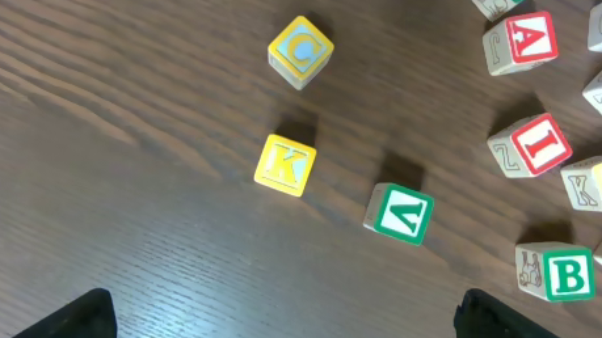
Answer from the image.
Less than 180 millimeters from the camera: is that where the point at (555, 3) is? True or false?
False

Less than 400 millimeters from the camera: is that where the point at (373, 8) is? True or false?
True

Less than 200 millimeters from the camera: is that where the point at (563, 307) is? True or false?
False

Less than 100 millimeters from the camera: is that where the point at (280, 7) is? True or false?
False

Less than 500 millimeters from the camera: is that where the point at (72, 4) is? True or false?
True

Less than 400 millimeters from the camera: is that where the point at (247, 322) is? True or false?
True

